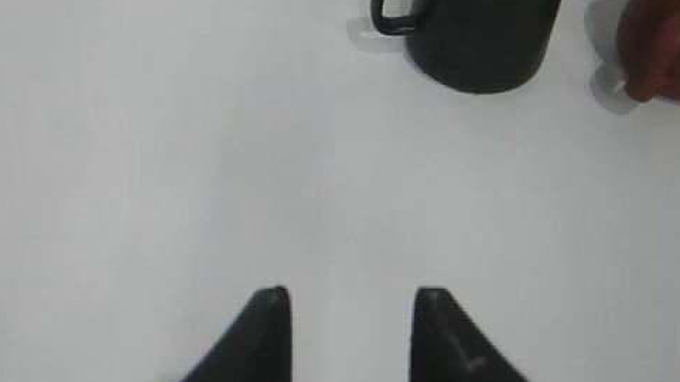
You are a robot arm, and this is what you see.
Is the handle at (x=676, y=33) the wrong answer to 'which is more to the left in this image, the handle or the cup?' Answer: yes
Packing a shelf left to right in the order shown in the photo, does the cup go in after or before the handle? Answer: before
